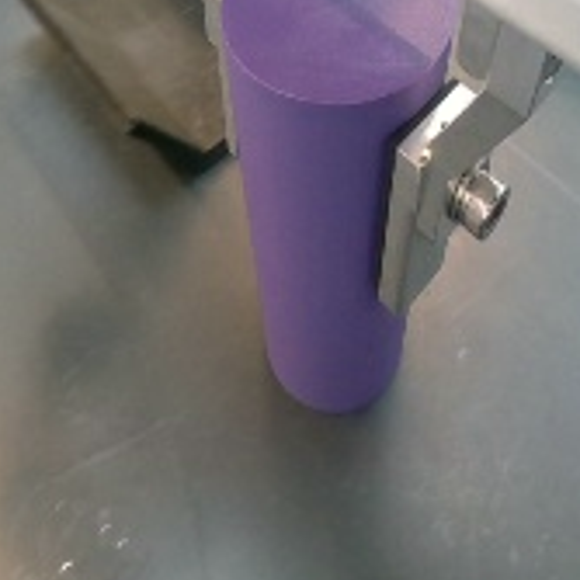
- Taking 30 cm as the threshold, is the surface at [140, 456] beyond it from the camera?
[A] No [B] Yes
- [A] No
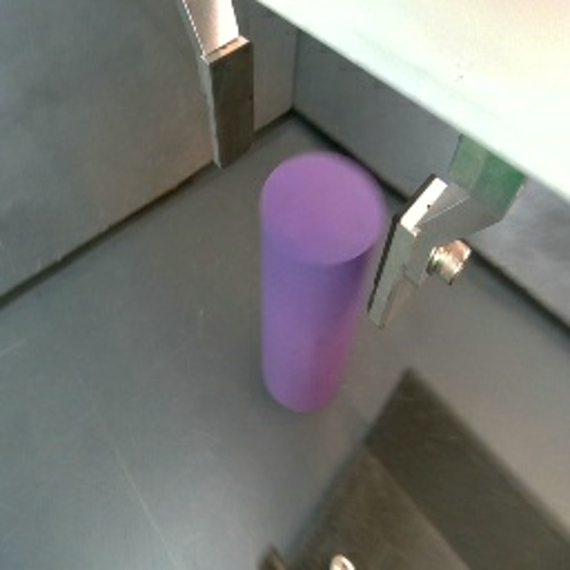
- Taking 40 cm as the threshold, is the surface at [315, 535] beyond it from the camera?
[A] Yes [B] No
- [B] No
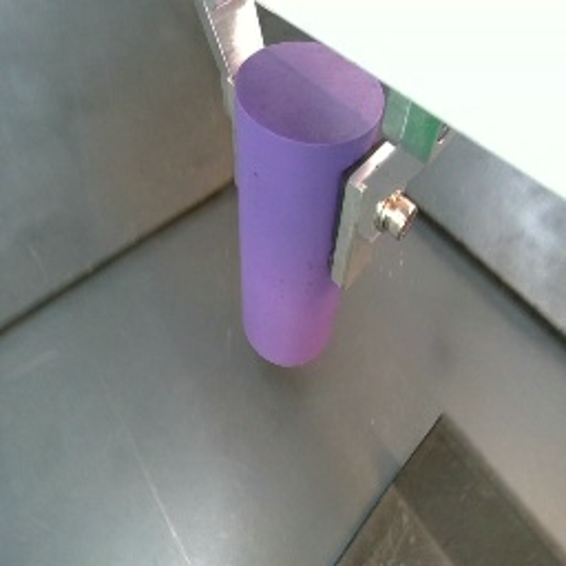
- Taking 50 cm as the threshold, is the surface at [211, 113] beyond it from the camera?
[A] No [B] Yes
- [A] No
